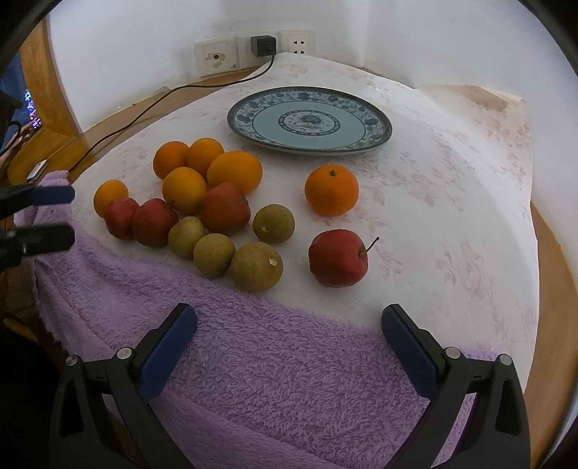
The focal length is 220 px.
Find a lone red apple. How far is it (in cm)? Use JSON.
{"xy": [338, 258], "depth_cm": 10.4}
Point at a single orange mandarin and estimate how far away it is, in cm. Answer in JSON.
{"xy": [331, 189], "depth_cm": 13.1}
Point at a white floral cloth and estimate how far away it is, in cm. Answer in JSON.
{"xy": [452, 202], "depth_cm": 16.2}
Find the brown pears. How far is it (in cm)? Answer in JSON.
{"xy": [257, 266], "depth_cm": 10.6}
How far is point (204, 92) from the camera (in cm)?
31.0
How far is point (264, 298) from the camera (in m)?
0.113
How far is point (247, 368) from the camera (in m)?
0.091
